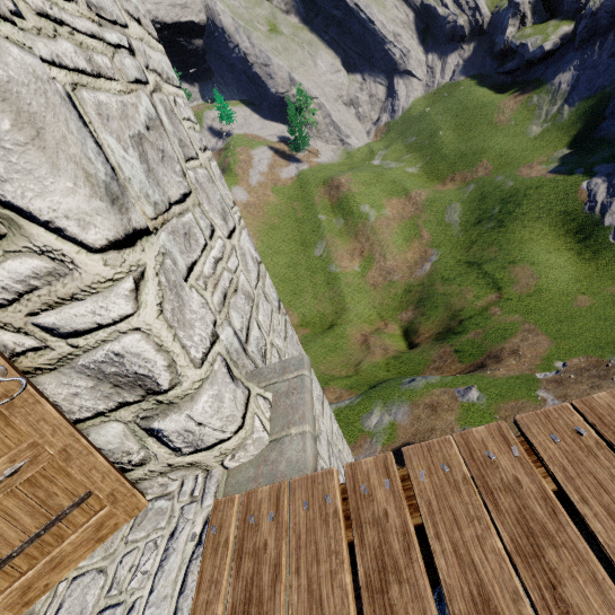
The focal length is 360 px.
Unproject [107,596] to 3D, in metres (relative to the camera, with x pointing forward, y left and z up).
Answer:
(1.66, 0.92, -1.34)

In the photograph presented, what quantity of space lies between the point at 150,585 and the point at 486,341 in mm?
34948

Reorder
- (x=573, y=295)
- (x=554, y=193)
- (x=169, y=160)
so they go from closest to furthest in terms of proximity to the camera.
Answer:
1. (x=169, y=160)
2. (x=573, y=295)
3. (x=554, y=193)

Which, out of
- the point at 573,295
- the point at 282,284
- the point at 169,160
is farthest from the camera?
the point at 282,284

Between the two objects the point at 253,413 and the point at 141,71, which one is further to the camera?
the point at 141,71

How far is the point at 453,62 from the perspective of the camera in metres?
67.1

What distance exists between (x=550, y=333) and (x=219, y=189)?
110 feet

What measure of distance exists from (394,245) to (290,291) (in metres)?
15.7

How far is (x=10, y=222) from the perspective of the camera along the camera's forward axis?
1379 millimetres

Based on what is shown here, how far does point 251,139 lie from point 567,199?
174 ft

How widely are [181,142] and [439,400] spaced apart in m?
25.0

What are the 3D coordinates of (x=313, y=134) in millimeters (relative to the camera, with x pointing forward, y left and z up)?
(66618, -1163, 31173)

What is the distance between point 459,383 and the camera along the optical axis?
25.9 metres

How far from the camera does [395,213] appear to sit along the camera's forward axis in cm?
5322

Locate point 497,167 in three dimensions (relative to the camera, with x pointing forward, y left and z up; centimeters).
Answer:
(5011, -2646, 1937)

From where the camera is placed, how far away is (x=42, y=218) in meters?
1.38

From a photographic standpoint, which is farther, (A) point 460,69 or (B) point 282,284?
(A) point 460,69

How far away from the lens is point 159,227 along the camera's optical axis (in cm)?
238

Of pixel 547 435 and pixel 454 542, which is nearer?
pixel 454 542

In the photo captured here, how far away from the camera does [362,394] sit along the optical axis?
93.8 ft

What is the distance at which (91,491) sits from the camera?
72.5 inches

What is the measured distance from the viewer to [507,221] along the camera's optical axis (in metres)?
42.7

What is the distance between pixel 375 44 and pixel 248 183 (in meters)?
37.4
